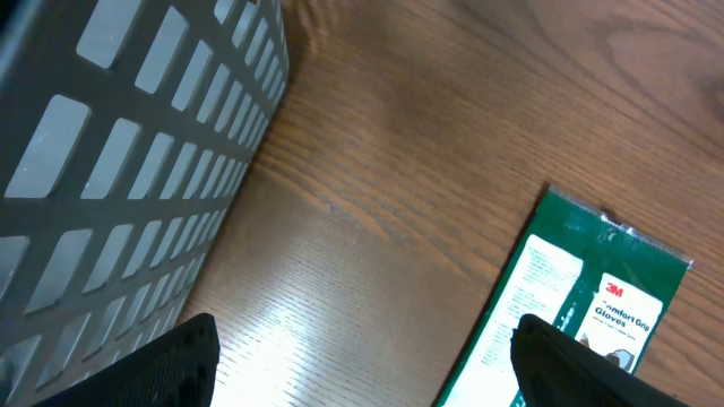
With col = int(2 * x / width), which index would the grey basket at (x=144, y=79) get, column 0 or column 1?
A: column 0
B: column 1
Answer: A
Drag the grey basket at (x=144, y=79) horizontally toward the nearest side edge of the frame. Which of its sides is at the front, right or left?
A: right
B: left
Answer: B
